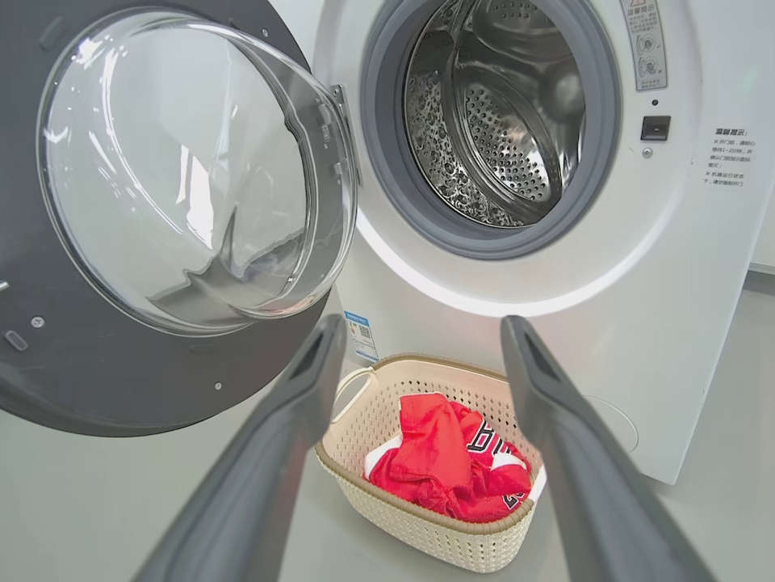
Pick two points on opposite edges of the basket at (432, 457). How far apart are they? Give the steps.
Real size ≈ 23.1 cm
Endpoints: (402, 539), (468, 365)
Size in the image = sqrt((468 - 402)^2 + (539 - 365)^2) = 186 px
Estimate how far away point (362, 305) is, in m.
0.67
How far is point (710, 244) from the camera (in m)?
0.33
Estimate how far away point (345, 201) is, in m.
0.48
